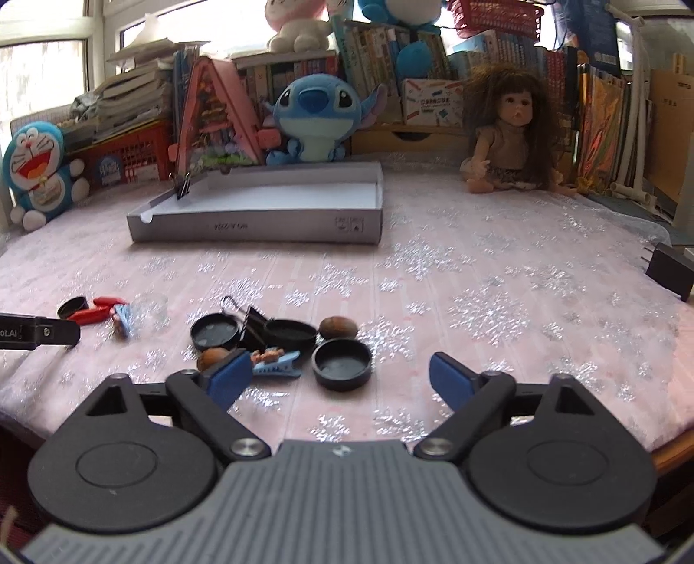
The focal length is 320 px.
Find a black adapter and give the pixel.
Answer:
(670,271)

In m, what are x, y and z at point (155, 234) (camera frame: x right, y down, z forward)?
(-0.216, -0.048, 0.326)

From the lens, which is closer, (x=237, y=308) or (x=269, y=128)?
(x=237, y=308)

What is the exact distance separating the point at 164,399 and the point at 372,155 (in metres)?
0.581

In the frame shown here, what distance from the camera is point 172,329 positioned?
20.5 centimetres

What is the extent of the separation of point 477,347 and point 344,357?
0.084m

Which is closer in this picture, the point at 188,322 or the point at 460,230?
the point at 188,322

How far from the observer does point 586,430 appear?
0.164 feet

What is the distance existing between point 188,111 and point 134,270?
0.334m

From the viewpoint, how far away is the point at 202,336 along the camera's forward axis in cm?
19.6

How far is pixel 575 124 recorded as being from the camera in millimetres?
509

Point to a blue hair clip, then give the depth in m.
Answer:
[278, 362], 0.168 m

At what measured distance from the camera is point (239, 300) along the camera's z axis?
0.773 ft

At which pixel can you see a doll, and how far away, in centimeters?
(508, 135), 46.3 centimeters

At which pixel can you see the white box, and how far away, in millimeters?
[260, 226], 309 millimeters

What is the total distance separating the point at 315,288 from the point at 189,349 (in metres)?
0.106

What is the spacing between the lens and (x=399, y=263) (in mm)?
279

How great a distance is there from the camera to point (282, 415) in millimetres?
151

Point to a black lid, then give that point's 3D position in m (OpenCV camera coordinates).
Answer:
(343, 363), at (0.000, 0.049, 0.179)

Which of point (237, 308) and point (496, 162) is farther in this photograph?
point (496, 162)

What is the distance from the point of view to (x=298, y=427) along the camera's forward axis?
14.5cm

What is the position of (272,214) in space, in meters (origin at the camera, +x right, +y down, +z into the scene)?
(-0.068, -0.060, 0.301)

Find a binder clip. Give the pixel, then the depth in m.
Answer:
(252,317), 0.196 m
